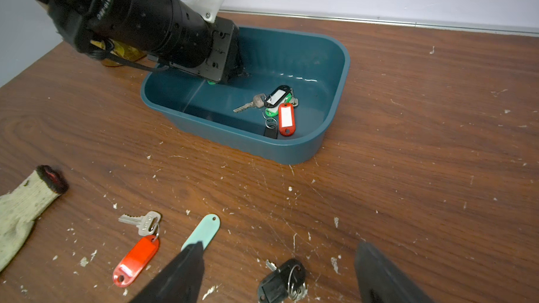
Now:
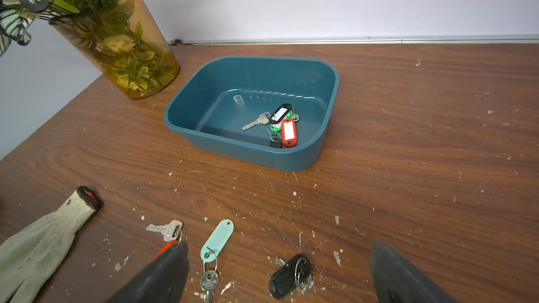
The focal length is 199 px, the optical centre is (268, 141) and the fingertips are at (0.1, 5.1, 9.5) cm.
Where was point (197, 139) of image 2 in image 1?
[180, 121]
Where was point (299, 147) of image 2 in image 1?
[300, 140]
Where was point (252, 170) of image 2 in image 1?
[243, 159]
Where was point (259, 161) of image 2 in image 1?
[252, 151]
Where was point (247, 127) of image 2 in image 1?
[239, 110]
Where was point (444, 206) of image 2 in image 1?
[453, 213]
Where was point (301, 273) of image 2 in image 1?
[294, 280]
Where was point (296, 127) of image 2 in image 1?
[294, 113]
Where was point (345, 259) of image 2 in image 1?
[343, 266]
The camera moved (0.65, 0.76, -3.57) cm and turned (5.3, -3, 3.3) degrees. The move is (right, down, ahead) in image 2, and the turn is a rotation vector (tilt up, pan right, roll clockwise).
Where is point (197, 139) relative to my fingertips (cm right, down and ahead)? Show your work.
Same point in image 1: (180, 121)
Lens distortion: small
With the camera's turn undone = (180, 121) rotated by (-5.3, 3, -3.3) degrees = (192, 144)
Shift in x = 192 - 197 = -5 px, too small to triangulate
Estimated depth ≈ 29.7 cm
Right of the camera = (x - centre x) · depth / focal length = (197 - 268) · 29.7 / 199 = -10.6 cm
Down from the camera = (y - centre y) · depth / focal length = (139 - 141) · 29.7 / 199 = -0.3 cm
Offset = (right, down, depth) - fingertips = (-10.6, -0.3, 29.7) - (0.1, 5.1, 9.5) = (-10.7, -5.4, 20.2) cm
Is that point where the fingertips would close? no
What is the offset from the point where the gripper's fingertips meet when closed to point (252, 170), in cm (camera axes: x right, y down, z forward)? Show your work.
Same point in image 1: (243, 159)
Lens distortion: small
With the camera's turn undone = (243, 159) rotated by (-5.3, 3, -3.3) degrees = (255, 179)
Shift in y = 179 - 170 = 9 px, too small to triangulate
Estimated depth ≈ 30.0 cm
Right of the camera ≈ -2.5 cm
Down from the camera ≈ 4.1 cm
Offset = (right, down, depth) - fingertips = (-2.5, 4.1, 30.0) - (0.1, 5.1, 9.5) = (-2.6, -1.0, 20.5) cm
Is that point where the fingertips would close? no
